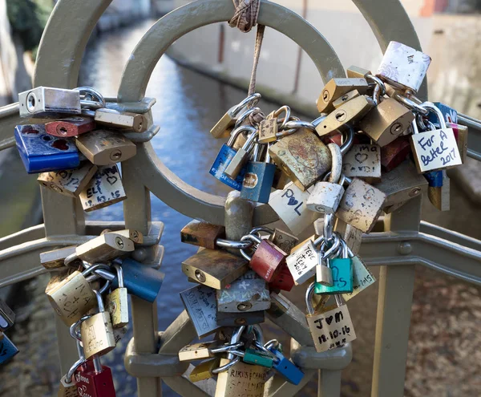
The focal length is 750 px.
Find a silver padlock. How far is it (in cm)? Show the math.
Location: (403, 66)
Endpoints: (381, 60), (425, 74)
Span in pixels = sqrt((425 - 381)^2 + (74 - 60)^2) = 46 px
Physical span ≈ 4.4 cm
Distance from the camera = focal length * physical span / span in pixels = 750 * 4.4 / 46 = 71.7 cm
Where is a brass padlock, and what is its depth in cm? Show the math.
Location: (98, 331)
Endpoints: (95, 354), (99, 293)
Span in pixels = sqrt((99 - 95)^2 + (354 - 293)^2) = 61 px
Physical span ≈ 6.3 cm
Distance from the camera = focal length * physical span / span in pixels = 750 * 6.3 / 61 = 77.5 cm
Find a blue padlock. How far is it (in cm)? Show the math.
Location: (228, 159)
Endpoints: (224, 183), (239, 127)
Span in pixels = sqrt((239 - 224)^2 + (183 - 127)^2) = 58 px
Physical span ≈ 5.9 cm
Distance from the camera = focal length * physical span / span in pixels = 750 * 5.9 / 58 = 76.3 cm
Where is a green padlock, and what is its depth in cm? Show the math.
Location: (339, 274)
Endpoints: (331, 293), (346, 244)
Span in pixels = sqrt((346 - 331)^2 + (293 - 244)^2) = 51 px
Physical span ≈ 4.8 cm
Distance from the camera = focal length * physical span / span in pixels = 750 * 4.8 / 51 = 70.6 cm
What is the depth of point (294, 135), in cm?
73.1
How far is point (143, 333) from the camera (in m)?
0.891
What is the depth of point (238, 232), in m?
0.816
